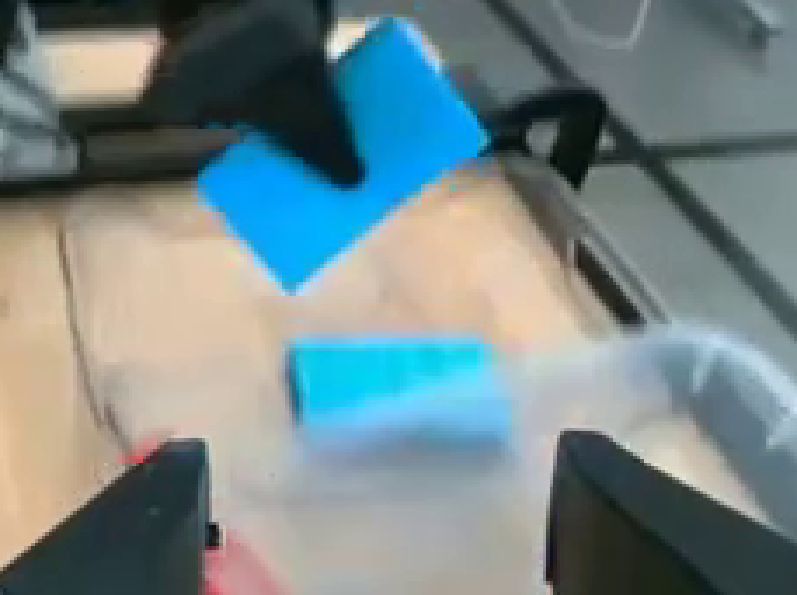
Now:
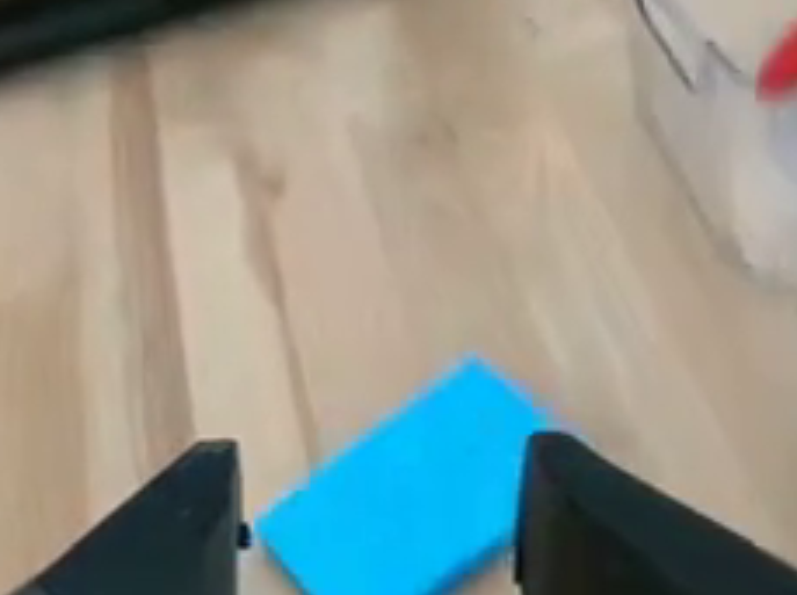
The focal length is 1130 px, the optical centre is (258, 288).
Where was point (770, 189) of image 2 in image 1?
hidden
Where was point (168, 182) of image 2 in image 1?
out of view
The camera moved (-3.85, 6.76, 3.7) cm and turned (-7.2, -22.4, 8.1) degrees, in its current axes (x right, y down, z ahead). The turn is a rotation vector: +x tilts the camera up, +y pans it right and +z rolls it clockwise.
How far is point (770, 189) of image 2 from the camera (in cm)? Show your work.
Same point in image 1: hidden, so can't triangulate
Depth by eye ≈ 45.8 cm
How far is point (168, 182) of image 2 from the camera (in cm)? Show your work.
Same point in image 1: out of view, so can't triangulate
Depth by eye ≈ 55.4 cm
